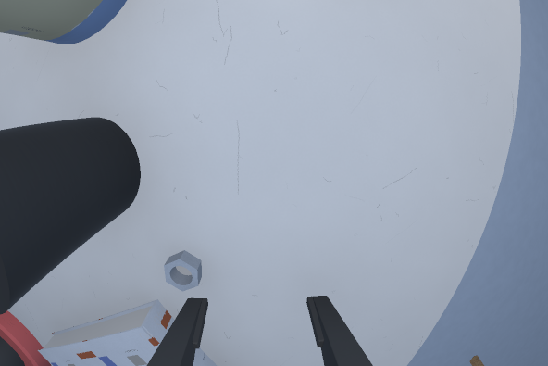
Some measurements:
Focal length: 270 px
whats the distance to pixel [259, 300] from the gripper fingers 1.1 centimeters
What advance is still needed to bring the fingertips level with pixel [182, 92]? 1.2 centimeters
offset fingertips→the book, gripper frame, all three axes left 7.6 centimeters, down 3.4 centimeters, back 1.1 centimeters
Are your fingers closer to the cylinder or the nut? the nut
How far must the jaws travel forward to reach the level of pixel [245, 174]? 1.0 centimeters
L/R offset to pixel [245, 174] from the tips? left 0.5 centimeters
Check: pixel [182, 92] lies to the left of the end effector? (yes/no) yes
